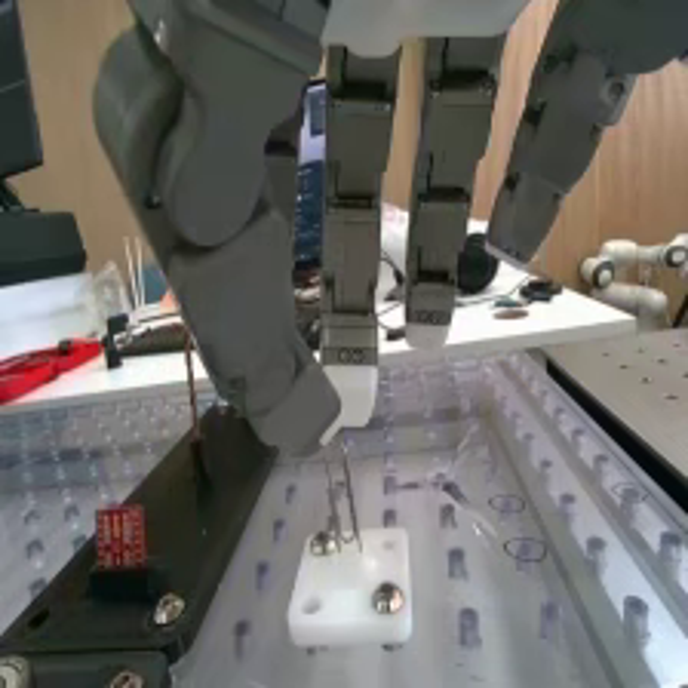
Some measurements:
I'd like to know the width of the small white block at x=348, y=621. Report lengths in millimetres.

39mm.

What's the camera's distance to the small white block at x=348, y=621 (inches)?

5.1in.

